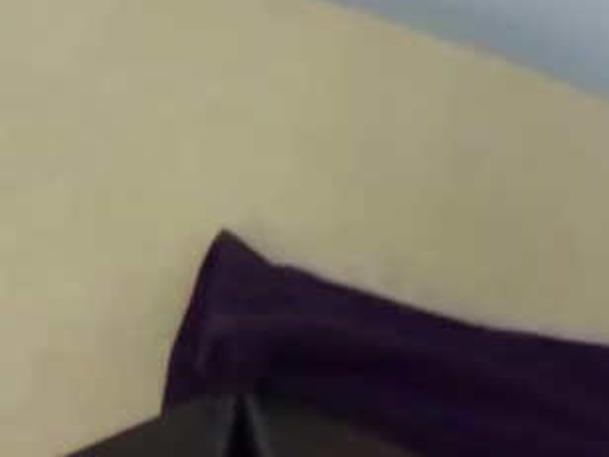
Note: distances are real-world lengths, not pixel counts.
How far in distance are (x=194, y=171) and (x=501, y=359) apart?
0.464 feet

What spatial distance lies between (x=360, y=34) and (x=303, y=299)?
144 millimetres

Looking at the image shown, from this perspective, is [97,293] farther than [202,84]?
No

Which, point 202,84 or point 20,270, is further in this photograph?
point 202,84

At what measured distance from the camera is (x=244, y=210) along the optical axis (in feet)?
0.869

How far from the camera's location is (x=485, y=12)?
1.106 ft

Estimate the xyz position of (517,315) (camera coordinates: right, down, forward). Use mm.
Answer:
(88, 36, 271)

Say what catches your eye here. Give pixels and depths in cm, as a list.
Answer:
- shirt (602,424): 25.2 cm

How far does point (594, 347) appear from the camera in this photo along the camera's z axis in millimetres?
269

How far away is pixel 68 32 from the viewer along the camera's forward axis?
0.285 metres

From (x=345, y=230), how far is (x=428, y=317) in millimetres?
48

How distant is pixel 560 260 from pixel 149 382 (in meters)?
0.183

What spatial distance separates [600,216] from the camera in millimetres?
306

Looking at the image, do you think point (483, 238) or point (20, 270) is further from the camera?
point (483, 238)

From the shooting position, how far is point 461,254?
0.914 feet

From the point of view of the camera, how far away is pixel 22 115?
10.30 inches

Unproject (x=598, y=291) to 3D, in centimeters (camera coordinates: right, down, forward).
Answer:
(13.3, 2.8, 28.7)

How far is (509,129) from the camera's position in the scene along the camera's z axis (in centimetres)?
31.7
